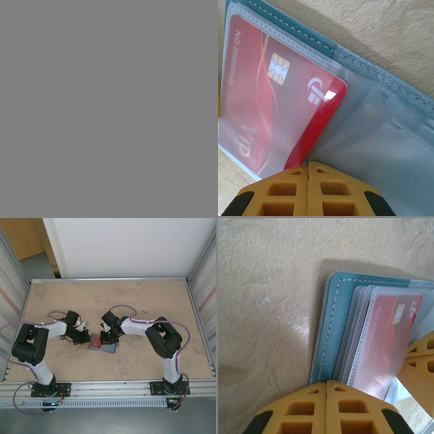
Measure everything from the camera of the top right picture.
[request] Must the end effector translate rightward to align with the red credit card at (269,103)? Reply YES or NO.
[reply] NO
